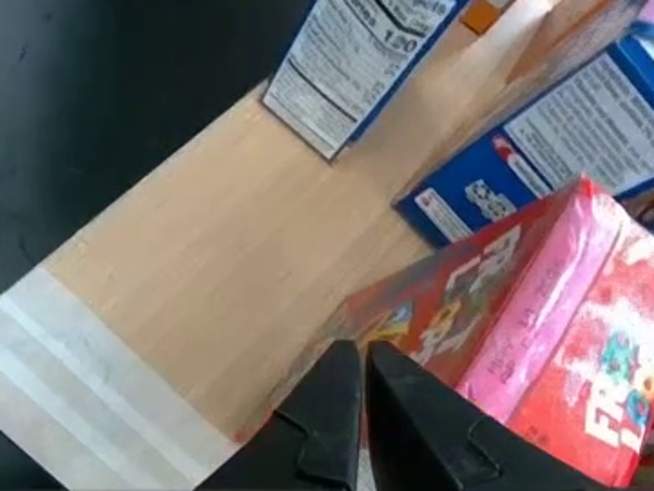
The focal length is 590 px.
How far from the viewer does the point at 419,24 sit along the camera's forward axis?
0.169 m

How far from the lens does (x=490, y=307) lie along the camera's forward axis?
0.123m

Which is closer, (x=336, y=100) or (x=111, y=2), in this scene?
(x=336, y=100)

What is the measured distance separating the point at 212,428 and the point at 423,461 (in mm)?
148

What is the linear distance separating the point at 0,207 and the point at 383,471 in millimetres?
317

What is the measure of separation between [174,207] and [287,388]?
7.9 cm

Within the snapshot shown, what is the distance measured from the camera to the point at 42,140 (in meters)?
0.352

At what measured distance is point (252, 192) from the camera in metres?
0.235

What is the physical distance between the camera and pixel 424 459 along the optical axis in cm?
6.7

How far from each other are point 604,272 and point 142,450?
14.9cm

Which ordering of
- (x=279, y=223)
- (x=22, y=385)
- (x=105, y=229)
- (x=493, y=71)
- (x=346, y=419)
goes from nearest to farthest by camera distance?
(x=346, y=419), (x=22, y=385), (x=105, y=229), (x=279, y=223), (x=493, y=71)

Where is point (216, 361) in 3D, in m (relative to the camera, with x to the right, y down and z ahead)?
(-0.040, 0.042, 0.209)

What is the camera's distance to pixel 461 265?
154mm

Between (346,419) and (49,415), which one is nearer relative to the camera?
(346,419)

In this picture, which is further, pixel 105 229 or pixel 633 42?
pixel 105 229

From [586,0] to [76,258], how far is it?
253 millimetres

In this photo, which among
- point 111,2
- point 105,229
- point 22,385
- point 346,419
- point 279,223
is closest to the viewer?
point 346,419

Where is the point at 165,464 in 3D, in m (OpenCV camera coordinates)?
(-0.054, 0.073, 0.191)

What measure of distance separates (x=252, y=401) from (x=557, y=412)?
123mm

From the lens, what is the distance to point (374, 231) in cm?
25.1

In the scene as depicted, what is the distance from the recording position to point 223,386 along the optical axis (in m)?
0.207

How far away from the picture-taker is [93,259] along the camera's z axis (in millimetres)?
203

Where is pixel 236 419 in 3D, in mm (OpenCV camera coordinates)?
(-32, 62, 206)
